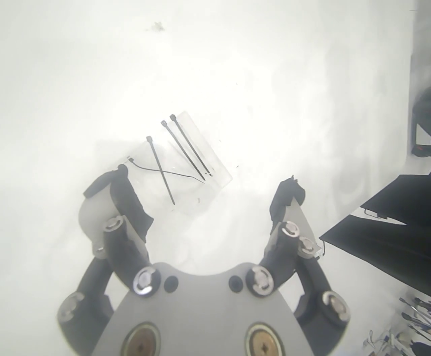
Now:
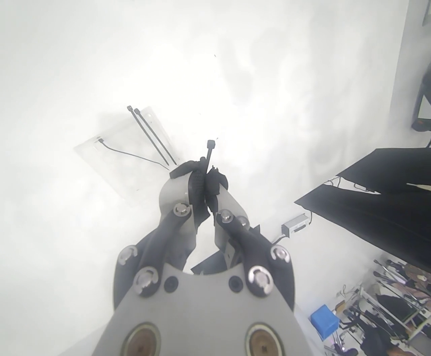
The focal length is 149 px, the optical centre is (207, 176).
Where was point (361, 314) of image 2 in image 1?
out of view
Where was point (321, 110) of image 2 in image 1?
[342, 137]
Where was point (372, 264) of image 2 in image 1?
[398, 303]
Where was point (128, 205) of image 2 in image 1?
hidden
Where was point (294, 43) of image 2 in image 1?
[312, 74]
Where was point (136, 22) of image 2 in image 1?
[160, 53]
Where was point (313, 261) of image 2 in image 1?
hidden
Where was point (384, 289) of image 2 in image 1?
[418, 337]
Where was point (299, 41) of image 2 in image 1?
[316, 72]
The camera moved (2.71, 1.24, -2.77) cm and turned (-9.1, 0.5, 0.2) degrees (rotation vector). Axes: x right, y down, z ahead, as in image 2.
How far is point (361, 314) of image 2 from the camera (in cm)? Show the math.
Match in image 1: out of view, so can't triangulate
Depth by eye ≈ 224.7 cm
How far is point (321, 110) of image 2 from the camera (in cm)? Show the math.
Match in image 1: (342, 137)
Lens distortion: small
Corrected for the turn = (342, 137) rotated by (9.1, -0.5, -0.2) degrees = (347, 110)
Shift in x = 347 - 321 = 26 px
Pixels from centre = 347 - 207 = 140 px
Depth = (focal length · move right - pixels from centre · move ahead) / shift = (149 · 2.71 - 140 · (-2.77)) / 26 = (403.79 - (-387.8)) / 26 = 791.59 / 26 = 30.4 cm
